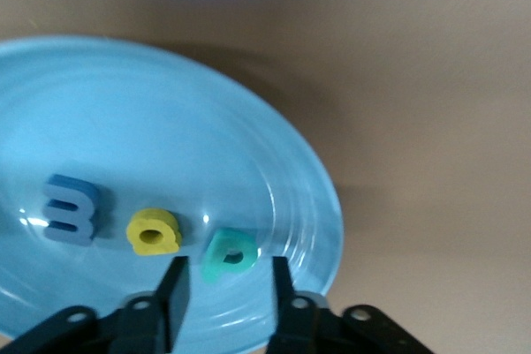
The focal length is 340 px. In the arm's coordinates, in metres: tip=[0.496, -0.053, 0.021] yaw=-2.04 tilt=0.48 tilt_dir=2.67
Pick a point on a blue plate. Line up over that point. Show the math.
Blue plate: pixel (133, 119)
Spot straight below the gripper: (230, 250)
Error right in the image: about -0.038 m
Error up in the image: about 0.073 m
Image right, in the arm's axes = (cos(yaw), sin(yaw)) = (cos(-2.04), sin(-2.04)) = (-0.452, -0.892)
Image up, in the arm's axes = (-sin(yaw), cos(yaw)) = (0.892, -0.452)
Move = error right * image right + error up * image up = -0.038 * (-0.452, -0.892) + 0.073 * (0.892, -0.452) = (0.082, 0.001) m
Target = tip + move = (0.496, -0.053) + (0.082, 0.001) = (0.578, -0.052) m
Distance to move = sqrt(0.082^2 + 0.001^2) = 0.082 m
Already lined up (within 0.02 m)? 0.082 >= 0.02, so no
